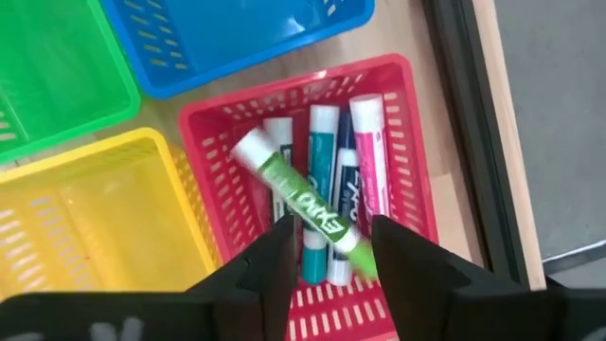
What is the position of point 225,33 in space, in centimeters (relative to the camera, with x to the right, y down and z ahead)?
(-4.8, -8.5, 18.9)

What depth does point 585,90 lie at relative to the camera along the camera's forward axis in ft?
3.557

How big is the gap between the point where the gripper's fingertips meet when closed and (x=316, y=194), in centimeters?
7.4

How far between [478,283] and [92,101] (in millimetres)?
224

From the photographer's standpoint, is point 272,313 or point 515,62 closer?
point 272,313

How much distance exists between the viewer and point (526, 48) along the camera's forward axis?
104.6cm

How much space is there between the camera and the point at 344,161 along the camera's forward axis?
192 mm

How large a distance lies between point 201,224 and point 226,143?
5.2 cm

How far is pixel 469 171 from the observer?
0.212 m

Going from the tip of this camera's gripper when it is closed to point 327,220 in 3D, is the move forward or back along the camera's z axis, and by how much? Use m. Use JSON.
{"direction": "forward", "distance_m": 0.072}

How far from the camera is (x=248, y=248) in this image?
79 millimetres

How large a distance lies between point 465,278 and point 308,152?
5.78 inches

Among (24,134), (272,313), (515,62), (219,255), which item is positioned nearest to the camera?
(272,313)

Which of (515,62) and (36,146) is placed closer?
(36,146)

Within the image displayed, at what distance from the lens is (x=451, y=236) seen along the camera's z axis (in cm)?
22.7

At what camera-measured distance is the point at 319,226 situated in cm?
18.3

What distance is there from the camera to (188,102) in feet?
0.647

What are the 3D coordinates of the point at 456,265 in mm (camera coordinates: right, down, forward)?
(34, 21, 68)

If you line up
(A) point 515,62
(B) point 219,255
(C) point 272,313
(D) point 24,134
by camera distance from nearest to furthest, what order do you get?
(C) point 272,313, (B) point 219,255, (D) point 24,134, (A) point 515,62

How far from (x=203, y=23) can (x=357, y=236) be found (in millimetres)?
161

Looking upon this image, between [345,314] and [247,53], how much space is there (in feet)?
0.575

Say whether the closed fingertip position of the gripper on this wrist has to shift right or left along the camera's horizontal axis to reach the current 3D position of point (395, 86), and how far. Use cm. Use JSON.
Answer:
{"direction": "right", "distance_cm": 3.6}

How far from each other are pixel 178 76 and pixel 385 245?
0.469ft

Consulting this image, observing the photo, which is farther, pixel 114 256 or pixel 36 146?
pixel 114 256

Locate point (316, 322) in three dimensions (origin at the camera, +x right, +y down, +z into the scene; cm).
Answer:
(0.9, 9.5, 19.3)

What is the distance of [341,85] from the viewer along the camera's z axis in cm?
16.6

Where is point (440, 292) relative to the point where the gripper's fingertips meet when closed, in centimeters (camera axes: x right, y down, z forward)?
(1.7, 0.6, -4.7)
